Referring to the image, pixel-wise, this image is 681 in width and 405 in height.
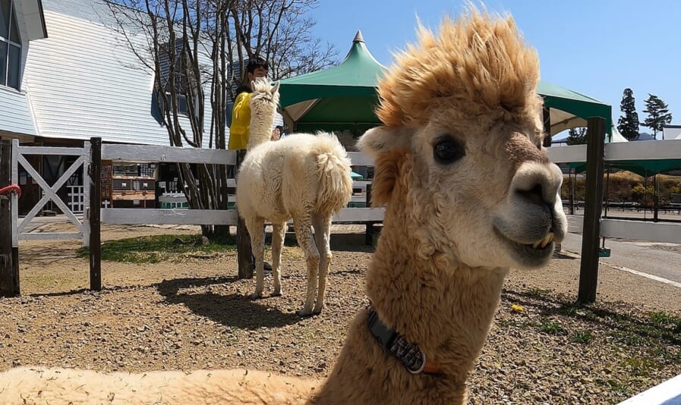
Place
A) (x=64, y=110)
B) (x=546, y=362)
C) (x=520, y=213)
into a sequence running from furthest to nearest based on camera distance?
(x=64, y=110), (x=546, y=362), (x=520, y=213)

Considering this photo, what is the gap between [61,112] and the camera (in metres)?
17.8

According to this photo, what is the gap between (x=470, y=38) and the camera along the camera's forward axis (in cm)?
180

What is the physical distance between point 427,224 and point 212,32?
490 inches

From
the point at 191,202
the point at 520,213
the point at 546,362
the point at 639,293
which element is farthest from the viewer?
the point at 191,202

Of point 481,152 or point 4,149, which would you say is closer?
point 481,152

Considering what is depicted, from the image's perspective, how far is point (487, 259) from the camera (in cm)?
154

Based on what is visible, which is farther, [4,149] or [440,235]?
[4,149]

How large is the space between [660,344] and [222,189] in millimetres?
5874

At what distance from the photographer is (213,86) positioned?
12781mm

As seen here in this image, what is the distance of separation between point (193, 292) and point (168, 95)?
15577mm

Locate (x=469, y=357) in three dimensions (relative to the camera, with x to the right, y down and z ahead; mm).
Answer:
(413, 497, 1589)

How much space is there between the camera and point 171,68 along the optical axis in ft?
37.5

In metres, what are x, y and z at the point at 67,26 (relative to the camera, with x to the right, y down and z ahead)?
(-11.06, -7.14, 20.09)

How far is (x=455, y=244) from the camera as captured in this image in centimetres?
160

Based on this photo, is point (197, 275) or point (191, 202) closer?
point (197, 275)

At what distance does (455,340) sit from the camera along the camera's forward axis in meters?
1.58

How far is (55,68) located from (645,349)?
20.5m

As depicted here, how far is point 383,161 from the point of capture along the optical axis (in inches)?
72.9

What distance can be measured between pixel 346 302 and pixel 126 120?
17114 millimetres

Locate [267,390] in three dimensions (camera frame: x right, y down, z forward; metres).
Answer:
(-0.27, 0.71, 1.87)

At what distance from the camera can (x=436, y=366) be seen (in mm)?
1546

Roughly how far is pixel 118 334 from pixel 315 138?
264 cm
